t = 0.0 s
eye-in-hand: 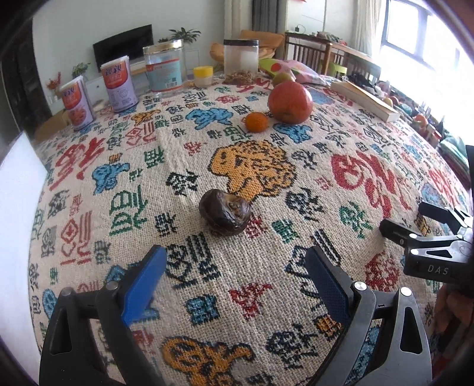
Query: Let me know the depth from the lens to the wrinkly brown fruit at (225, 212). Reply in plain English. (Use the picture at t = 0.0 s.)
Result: Around 12.4 centimetres.
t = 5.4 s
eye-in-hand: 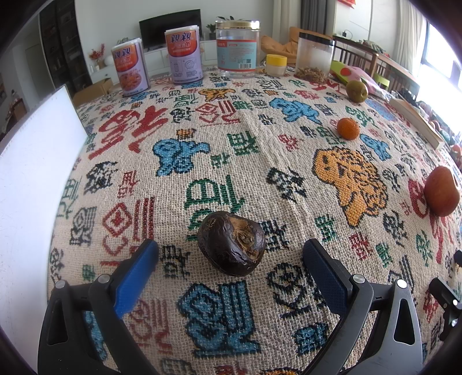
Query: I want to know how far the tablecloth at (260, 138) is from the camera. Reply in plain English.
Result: The tablecloth at (260, 138) sits about 17.5 centimetres away.
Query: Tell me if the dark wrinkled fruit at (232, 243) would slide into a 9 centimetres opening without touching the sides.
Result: Yes.
